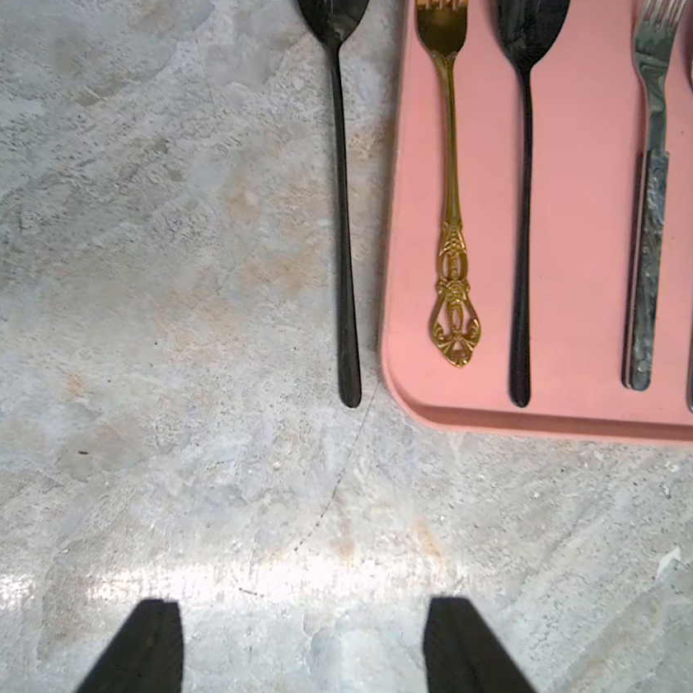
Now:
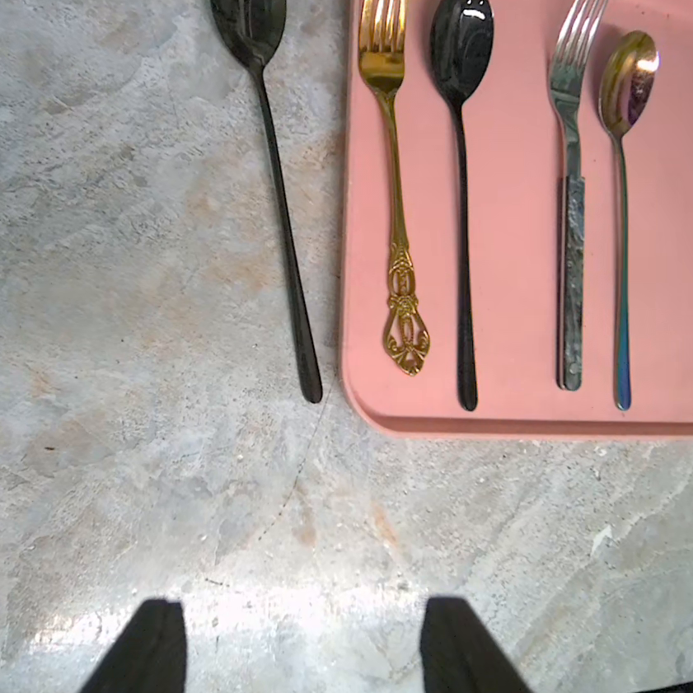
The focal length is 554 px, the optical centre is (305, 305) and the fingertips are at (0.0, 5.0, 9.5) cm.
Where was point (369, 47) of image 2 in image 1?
[428, 5]
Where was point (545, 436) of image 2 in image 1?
[605, 438]
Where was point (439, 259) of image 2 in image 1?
[495, 242]
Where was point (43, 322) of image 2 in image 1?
[75, 324]
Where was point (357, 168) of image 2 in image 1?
[408, 144]
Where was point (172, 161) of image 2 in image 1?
[208, 152]
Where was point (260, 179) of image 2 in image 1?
[302, 171]
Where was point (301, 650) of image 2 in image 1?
[336, 664]
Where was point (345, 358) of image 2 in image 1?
[386, 343]
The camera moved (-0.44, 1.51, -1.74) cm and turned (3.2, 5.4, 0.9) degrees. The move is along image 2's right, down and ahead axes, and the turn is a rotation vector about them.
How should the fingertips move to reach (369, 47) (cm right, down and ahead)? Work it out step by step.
In image 1: (428, 5)
Lens distortion: small
With the camera's turn undone = (428, 5) rotated by (-3.2, -5.4, -0.9) degrees = (367, 47)
Disparity in x = 367 − 369 = -2 px, too small to triangulate
Depth by eye ≈ 29.2 cm
Right of the camera ≈ 3.4 cm
Down from the camera ≈ -12.8 cm
Offset = (right, down, depth) − fingertips = (3.4, -12.8, 29.2) − (0.0, 5.0, 9.5) = (3.4, -17.8, 19.7) cm
Would closing now pinch that exact spot? no
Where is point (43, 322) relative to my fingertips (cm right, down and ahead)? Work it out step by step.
In image 1: (75, 324)
Lens distortion: small
With the camera's turn undone = (75, 324) rotated by (-3.2, -5.4, -0.9) degrees = (11, 361)
Disparity in y = 361 − 322 = 39 px
Pixels from centre = 361 − 305 = 56 px
Depth = (focal length × move down − pixels from centre × move ahead) ÷ disparity = (554 × 1.51 − 56 × (-1.74)) ÷ 39 = (836.54 − (-97.44)) ÷ 39 = 933.98 ÷ 39 = 23.9 cm
Right of the camera = (x − centre x) × depth ÷ focal length = (43 − 305) × 23.9 ÷ 554 = -11.3 cm
Down from the camera = (y − centre y) × depth ÷ focal length = (322 − 305) × 23.9 ÷ 554 = 0.7 cm
Offset = (right, down, depth) − fingertips = (-11.3, 0.7, 23.9) − (0.0, 5.0, 9.5) = (-11.3, -4.3, 14.4) cm
Would closing now pinch that exact spot? no
